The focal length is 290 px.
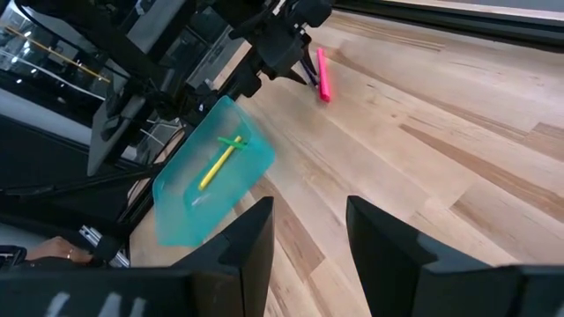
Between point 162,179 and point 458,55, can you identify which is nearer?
point 458,55

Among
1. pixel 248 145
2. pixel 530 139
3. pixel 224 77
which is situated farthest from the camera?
pixel 224 77

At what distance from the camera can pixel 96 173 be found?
1024mm

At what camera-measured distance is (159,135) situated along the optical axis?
288.1 cm

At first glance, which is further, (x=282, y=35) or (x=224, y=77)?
(x=224, y=77)

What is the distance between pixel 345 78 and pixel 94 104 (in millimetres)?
3749

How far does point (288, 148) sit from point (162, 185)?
0.314 m

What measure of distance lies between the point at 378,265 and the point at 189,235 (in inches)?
19.27

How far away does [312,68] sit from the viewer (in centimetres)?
50.1

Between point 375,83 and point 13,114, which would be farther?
point 13,114

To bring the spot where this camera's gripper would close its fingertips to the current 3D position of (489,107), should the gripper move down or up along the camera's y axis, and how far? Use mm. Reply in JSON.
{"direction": "up", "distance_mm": 72}

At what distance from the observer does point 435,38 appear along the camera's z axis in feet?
1.260

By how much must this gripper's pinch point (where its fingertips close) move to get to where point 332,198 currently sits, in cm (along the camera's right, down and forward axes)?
(4.8, 3.5, 27.0)

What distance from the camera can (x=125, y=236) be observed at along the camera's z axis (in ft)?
2.397

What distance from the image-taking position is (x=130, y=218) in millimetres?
742

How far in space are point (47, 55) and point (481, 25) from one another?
3.777m

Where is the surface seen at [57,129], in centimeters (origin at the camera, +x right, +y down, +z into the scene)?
(-247.3, -31.6, 302.9)

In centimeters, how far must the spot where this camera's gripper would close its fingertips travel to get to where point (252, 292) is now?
4.9

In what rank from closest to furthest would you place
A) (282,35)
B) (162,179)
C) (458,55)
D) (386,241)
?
1. (386,241)
2. (458,55)
3. (282,35)
4. (162,179)

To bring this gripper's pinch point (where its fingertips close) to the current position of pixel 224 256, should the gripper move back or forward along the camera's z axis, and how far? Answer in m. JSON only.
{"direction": "back", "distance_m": 0.048}

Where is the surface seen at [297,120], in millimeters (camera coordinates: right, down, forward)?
(16, -67, 499)

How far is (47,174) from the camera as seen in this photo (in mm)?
2672

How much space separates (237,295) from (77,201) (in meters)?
0.784

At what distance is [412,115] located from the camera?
35.6cm

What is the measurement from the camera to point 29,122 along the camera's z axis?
2.877 m

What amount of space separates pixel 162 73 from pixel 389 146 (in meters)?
0.480

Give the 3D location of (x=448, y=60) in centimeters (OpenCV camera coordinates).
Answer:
(20.1, -12.4, 35.7)
